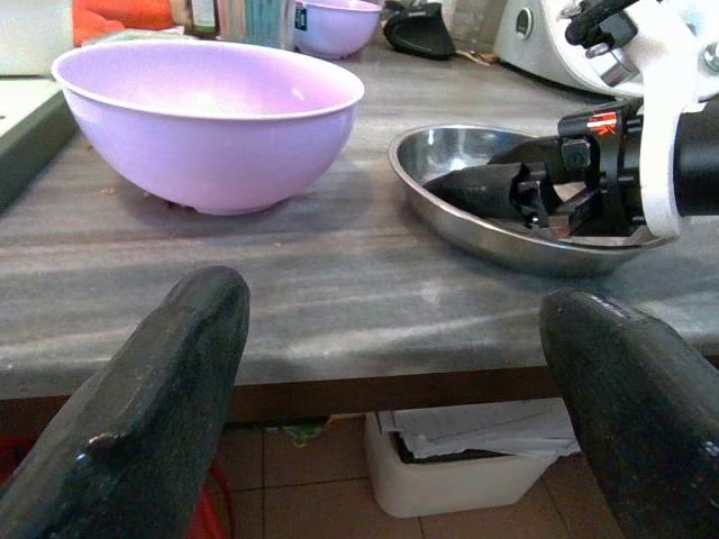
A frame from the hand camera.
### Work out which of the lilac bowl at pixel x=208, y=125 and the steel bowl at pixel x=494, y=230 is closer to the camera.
the lilac bowl

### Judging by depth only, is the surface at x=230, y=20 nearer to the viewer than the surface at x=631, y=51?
no

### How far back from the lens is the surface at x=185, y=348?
approx. 0.069 metres

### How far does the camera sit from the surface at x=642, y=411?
approx. 0.068 metres

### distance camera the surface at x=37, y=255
approx. 0.194 metres

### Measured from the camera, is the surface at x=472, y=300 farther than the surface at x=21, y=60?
no

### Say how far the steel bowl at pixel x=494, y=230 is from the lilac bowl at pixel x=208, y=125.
approx. 0.129 metres

